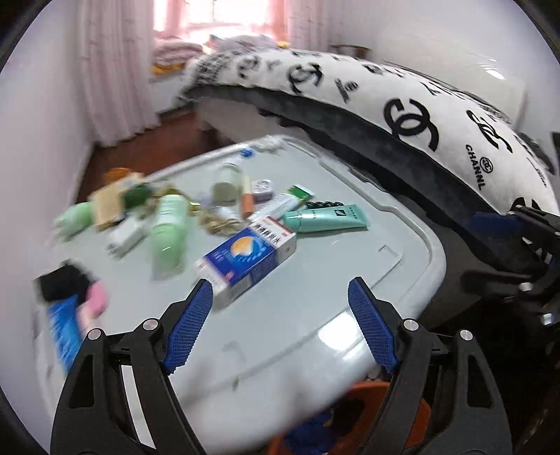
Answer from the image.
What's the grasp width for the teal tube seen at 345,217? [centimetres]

2.9 centimetres

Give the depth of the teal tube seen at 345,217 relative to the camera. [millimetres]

282 millimetres or so.

